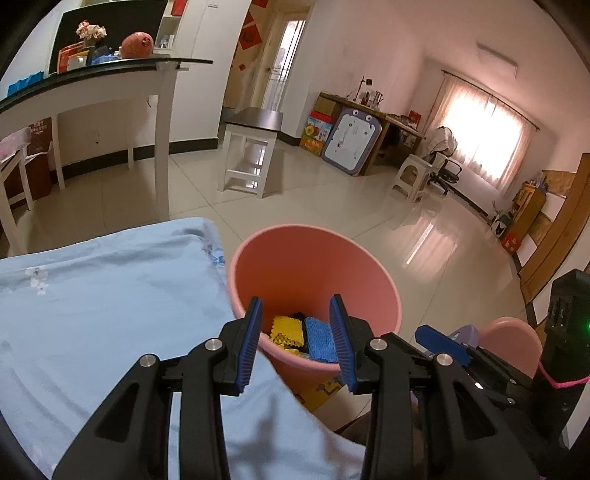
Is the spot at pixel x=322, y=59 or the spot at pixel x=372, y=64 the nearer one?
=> The spot at pixel x=322, y=59
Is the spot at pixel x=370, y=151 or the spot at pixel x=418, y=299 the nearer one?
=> The spot at pixel x=418, y=299
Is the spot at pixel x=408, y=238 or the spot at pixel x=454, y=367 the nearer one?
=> The spot at pixel x=454, y=367
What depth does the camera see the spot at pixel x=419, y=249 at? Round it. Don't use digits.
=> One hundred fifty-four centimetres
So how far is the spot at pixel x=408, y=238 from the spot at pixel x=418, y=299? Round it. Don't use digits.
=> Sixty-four centimetres
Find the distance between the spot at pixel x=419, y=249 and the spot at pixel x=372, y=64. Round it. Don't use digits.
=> Two hundred eighty-four centimetres
